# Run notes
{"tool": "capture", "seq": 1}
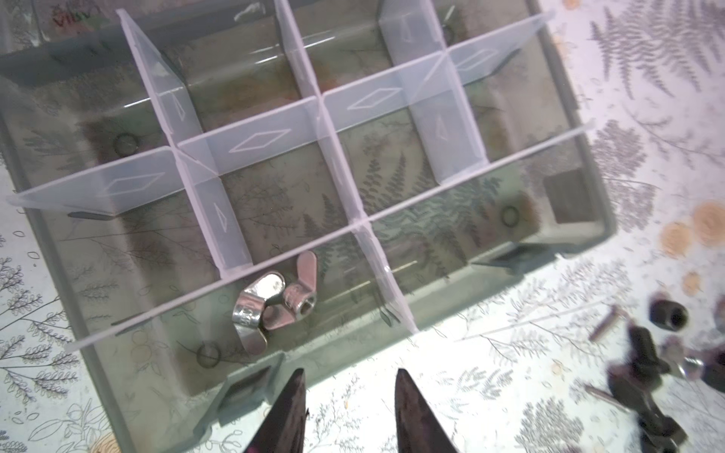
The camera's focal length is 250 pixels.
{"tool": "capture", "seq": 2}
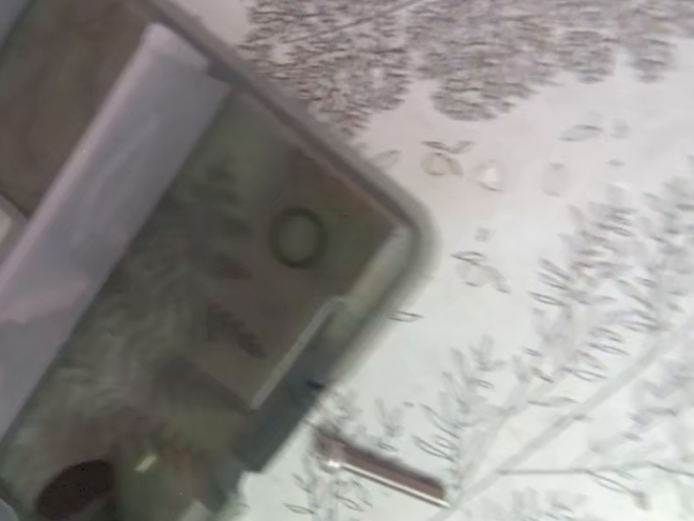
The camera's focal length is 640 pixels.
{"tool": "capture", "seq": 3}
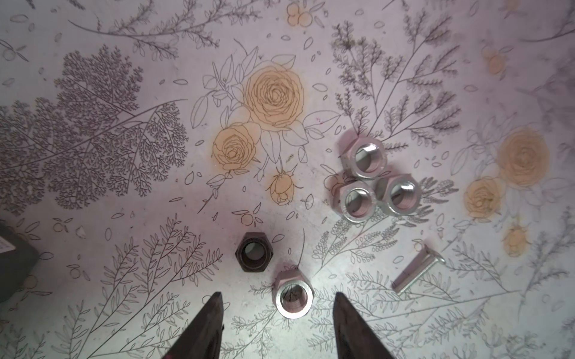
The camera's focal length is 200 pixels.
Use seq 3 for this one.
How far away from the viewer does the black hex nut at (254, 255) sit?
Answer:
From where the picture was taken, the black hex nut at (254, 255) is about 126 mm away.
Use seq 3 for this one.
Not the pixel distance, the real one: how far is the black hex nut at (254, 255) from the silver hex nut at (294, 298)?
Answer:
The direct distance between the black hex nut at (254, 255) and the silver hex nut at (294, 298) works out to 37 mm.
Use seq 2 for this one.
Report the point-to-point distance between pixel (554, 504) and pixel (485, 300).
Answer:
Going straight from pixel (554, 504) to pixel (485, 300) covers 52 mm.
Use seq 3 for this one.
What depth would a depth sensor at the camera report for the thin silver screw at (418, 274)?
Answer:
The estimated depth of the thin silver screw at (418, 274) from the camera is 131 mm.
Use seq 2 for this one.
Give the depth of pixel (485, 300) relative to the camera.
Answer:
Relative to the camera, pixel (485, 300) sits at a depth of 169 mm.
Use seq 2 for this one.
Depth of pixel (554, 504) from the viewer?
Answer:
From the lens, pixel (554, 504) is about 174 mm away.
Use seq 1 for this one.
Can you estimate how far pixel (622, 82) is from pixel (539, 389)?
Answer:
The straight-line distance between pixel (539, 389) and pixel (622, 82) is 241 mm.
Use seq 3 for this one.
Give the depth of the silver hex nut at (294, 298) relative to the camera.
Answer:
Looking through the camera, the silver hex nut at (294, 298) is about 130 mm away.
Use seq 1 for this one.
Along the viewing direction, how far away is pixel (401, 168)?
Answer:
Looking through the camera, pixel (401, 168) is about 186 mm away.
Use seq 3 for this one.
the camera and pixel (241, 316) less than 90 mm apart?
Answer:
No.
